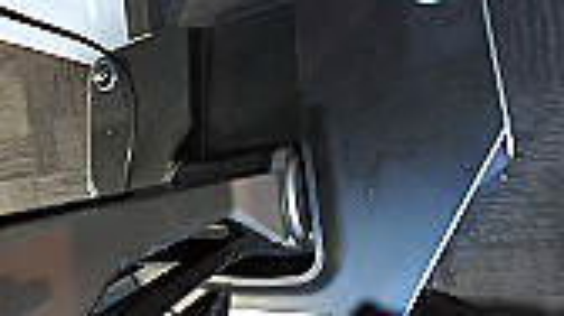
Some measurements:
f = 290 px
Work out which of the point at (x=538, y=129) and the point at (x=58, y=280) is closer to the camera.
The point at (x=58, y=280).

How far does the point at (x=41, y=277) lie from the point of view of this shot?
11.2cm.

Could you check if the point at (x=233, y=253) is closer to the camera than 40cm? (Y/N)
Y.

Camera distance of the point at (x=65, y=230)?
12.3cm.

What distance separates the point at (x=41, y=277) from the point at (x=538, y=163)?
73.0cm.

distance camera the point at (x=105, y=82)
53.4cm.

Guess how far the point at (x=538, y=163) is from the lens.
54.5cm.

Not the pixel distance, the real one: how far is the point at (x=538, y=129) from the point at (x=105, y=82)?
80.3cm.

